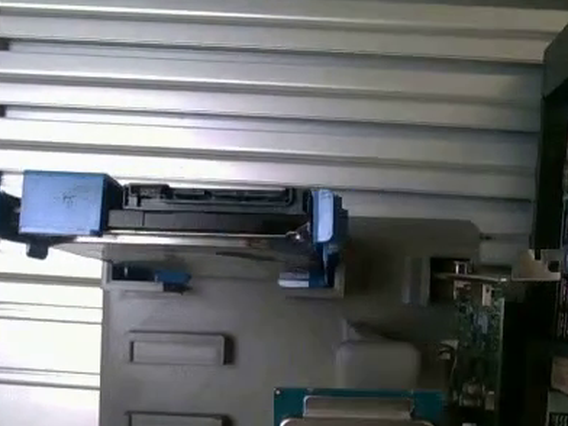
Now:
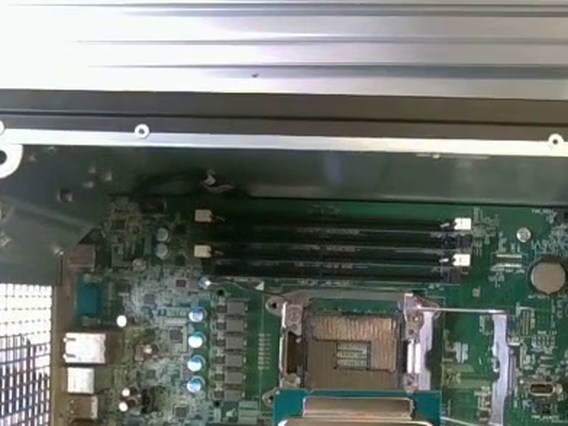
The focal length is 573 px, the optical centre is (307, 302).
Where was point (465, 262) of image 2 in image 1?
out of view
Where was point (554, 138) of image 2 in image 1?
out of view
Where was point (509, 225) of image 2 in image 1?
out of view
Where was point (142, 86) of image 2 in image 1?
out of view
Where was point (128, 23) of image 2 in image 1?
out of view
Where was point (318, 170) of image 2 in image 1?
out of view
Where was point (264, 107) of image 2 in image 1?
out of view
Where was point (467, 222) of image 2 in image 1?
out of view
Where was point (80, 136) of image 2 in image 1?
out of view
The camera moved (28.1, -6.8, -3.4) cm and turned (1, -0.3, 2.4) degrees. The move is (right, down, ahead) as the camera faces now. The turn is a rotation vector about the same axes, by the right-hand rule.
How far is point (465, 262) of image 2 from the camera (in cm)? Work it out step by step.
Match in image 1: out of view, so can't triangulate
Depth by eye: about 32.1 cm
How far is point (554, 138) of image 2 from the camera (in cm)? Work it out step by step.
Match in image 1: out of view, so can't triangulate
Depth by eye: about 19.1 cm
